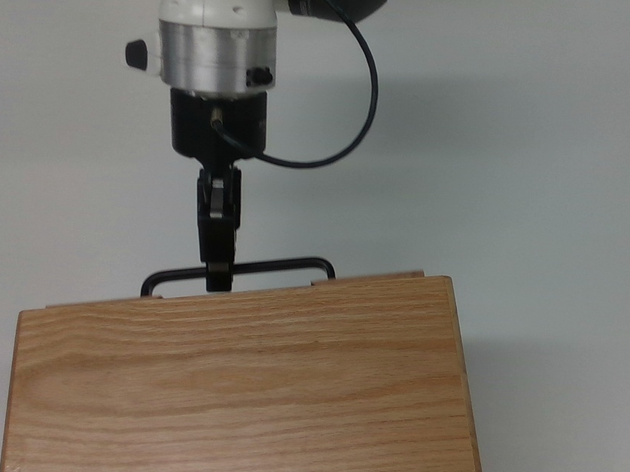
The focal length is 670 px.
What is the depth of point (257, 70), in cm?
49.7
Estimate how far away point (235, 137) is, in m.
0.514
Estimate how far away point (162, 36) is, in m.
0.495
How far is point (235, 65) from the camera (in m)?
0.488
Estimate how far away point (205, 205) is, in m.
0.532
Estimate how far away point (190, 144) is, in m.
0.513
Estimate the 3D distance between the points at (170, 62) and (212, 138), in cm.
6.3
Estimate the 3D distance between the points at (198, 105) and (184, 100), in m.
0.013
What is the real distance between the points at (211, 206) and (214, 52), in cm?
11.4
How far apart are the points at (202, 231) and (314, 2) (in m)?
0.213
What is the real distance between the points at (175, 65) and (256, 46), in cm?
6.0
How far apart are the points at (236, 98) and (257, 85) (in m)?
0.043
